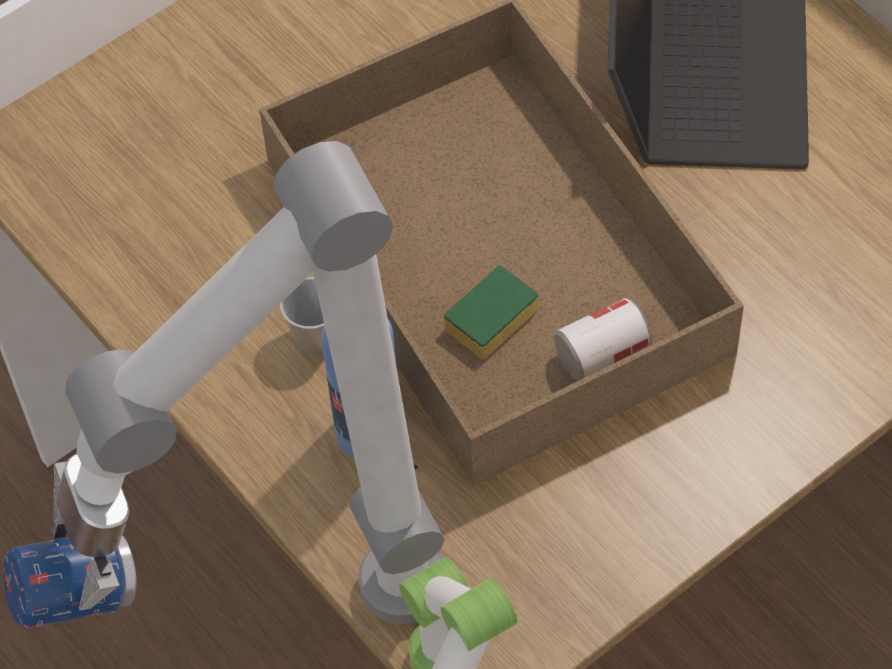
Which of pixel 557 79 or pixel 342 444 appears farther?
pixel 557 79

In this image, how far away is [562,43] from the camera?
3.329m

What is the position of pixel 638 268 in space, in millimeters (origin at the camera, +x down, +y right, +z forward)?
(-89, 261, 3109)

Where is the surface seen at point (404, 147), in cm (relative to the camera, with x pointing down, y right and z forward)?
(-26.4, -5.8, 323.3)

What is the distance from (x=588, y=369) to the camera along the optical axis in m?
2.970

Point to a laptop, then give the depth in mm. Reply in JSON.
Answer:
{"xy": [713, 80], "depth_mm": 3266}

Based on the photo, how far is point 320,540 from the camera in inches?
114.43

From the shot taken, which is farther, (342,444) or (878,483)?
(878,483)

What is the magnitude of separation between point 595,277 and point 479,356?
0.662 ft

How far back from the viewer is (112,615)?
387.9 centimetres

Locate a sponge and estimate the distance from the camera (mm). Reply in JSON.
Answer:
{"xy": [491, 312], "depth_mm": 3034}

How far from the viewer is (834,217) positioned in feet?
10.326

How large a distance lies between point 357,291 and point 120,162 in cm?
109.5

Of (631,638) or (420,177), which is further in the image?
(631,638)

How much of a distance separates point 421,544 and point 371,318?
0.489 m

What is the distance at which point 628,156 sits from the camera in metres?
3.066

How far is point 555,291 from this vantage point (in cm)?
309.4

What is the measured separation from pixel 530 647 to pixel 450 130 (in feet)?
2.647

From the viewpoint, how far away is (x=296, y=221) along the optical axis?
2.137m
